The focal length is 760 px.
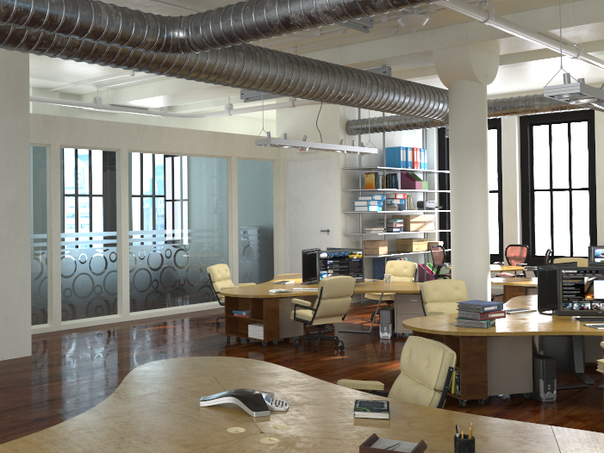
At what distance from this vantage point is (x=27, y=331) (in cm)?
983

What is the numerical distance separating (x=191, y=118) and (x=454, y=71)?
7484mm

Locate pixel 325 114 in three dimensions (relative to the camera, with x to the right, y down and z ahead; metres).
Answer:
(0.45, -2.31, 16.00)

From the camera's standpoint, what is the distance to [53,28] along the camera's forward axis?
19.3 feet

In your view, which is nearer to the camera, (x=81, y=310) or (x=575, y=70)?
(x=81, y=310)

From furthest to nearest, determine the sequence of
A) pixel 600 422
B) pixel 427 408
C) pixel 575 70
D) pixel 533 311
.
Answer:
pixel 575 70 > pixel 533 311 > pixel 600 422 > pixel 427 408

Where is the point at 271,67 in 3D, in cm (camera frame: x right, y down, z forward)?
(-35, -183, 879)

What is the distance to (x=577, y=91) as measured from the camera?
6905mm

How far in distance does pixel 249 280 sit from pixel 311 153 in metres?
2.96

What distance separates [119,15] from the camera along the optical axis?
6335 millimetres

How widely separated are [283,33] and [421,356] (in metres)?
2.85

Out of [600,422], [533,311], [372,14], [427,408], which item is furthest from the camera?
[533,311]

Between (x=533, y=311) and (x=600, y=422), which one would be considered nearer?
(x=600, y=422)

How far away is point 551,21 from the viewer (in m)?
10.1

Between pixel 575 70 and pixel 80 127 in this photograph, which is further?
pixel 575 70

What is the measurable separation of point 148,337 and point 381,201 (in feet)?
21.1

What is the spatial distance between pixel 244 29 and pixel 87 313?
25.0 ft

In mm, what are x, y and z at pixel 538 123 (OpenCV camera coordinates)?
(5075, -2266, 17580)

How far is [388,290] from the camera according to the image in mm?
11383

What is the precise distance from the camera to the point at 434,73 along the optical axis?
13.9 metres

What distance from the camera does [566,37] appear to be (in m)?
10.6

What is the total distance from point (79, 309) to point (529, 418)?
7695mm

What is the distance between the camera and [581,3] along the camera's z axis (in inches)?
388
